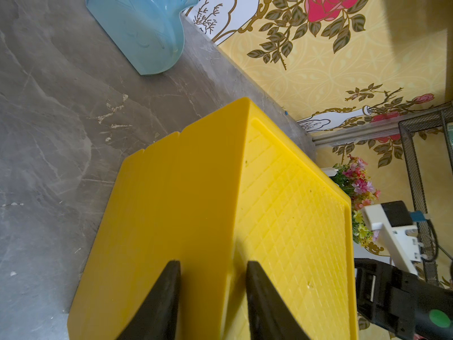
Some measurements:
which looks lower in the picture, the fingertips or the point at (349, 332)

the point at (349, 332)

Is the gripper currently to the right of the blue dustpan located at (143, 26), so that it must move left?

yes

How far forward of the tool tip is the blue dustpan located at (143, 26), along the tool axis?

31.2 centimetres

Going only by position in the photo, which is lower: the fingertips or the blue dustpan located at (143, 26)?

the fingertips

